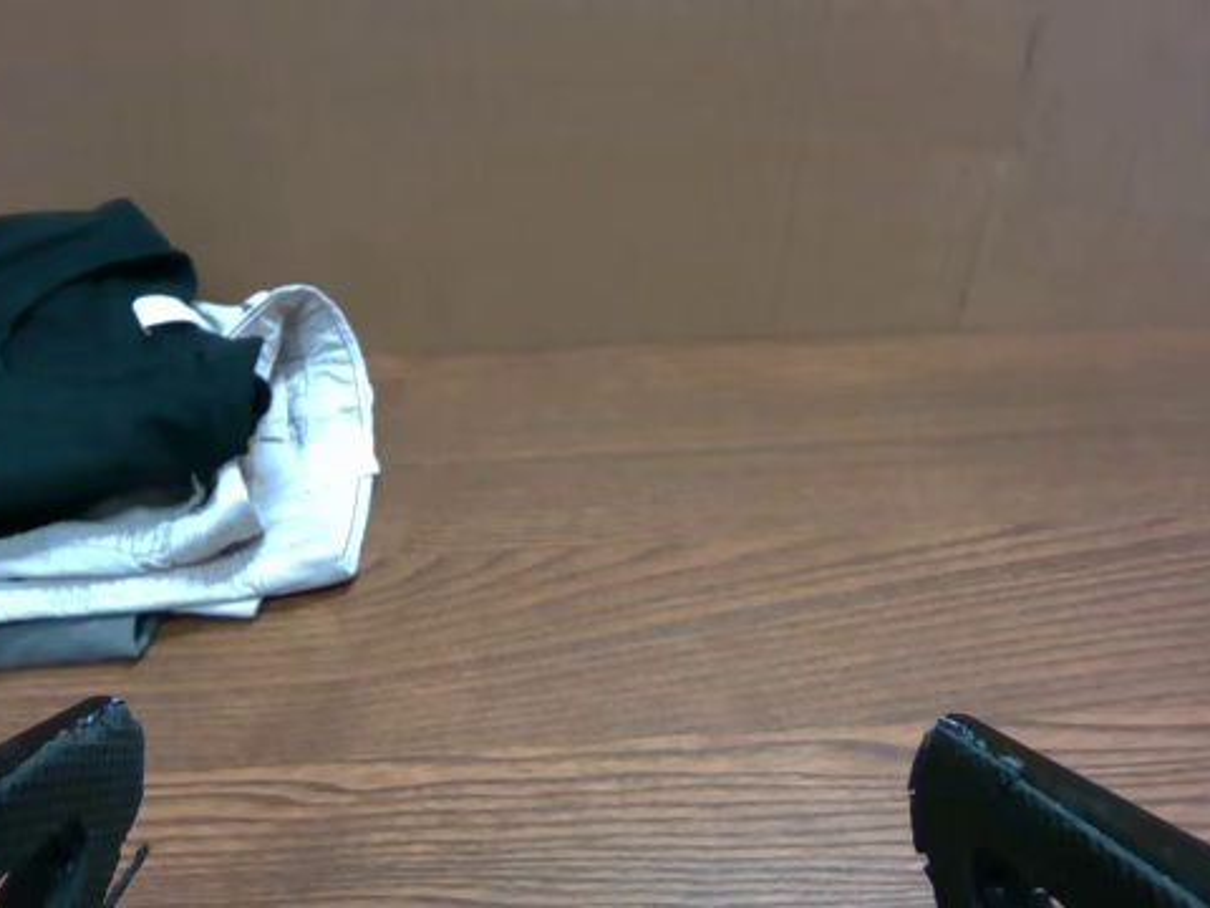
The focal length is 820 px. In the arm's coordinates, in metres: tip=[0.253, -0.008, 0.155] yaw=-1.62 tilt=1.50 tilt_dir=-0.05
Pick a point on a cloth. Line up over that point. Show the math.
Cloth: at (8, 407)
Where the gripper would land: below the image
Gap right in the image ≈ -0.225 m
Gap up in the image ≈ 0.245 m
Image right, in the arm's axes = (cos(yaw), sin(yaw)) = (cos(-1.62), sin(-1.62)) = (-0.049, -0.999)
Image up, in the arm's axes = (-sin(yaw), cos(yaw)) = (0.999, -0.049)
Move = gap right × image right + gap up × image up = -0.225 × (-0.049, -0.999) + 0.245 × (0.999, -0.049) = (0.256, 0.213) m
New position = tip + move = (0.253, -0.008) + (0.256, 0.213) = (0.509, 0.205) m
Distance to move = √(0.256² + 0.213²) = 0.333 m
Lined up before moving (within 0.02 m)? 0.333 ≥ 0.02, so no
